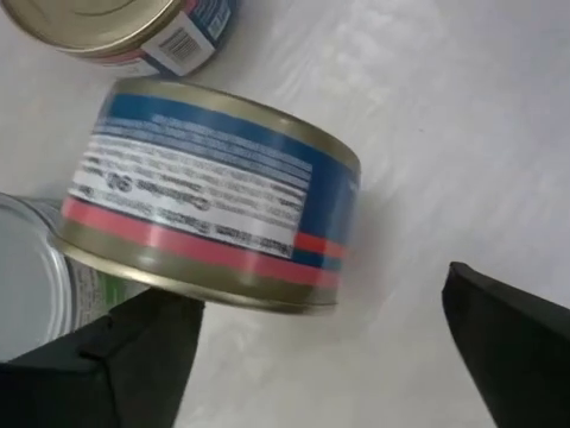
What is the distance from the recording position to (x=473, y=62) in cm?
14.8

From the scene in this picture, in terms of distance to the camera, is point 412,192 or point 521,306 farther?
point 412,192

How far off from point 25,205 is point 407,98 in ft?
0.505

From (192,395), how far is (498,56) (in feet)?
0.620

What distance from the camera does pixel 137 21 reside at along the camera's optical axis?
0.424 ft

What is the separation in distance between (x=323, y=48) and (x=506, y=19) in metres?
0.071

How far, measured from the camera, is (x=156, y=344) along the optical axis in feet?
0.248

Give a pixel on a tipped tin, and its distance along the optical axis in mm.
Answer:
(215, 196), 80 mm

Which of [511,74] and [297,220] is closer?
[297,220]

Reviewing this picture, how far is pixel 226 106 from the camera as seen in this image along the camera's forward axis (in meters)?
0.080

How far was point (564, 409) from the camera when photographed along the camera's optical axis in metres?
0.064

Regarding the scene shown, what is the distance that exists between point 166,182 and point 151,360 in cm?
3.5

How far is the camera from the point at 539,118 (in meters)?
0.144

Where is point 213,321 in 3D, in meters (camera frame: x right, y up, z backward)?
(-0.032, -0.047, -0.169)

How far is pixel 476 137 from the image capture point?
0.148m

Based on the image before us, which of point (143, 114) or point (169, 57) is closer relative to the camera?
point (143, 114)

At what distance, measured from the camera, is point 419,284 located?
152 millimetres

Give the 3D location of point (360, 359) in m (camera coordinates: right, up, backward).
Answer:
(0.031, -0.059, -0.156)
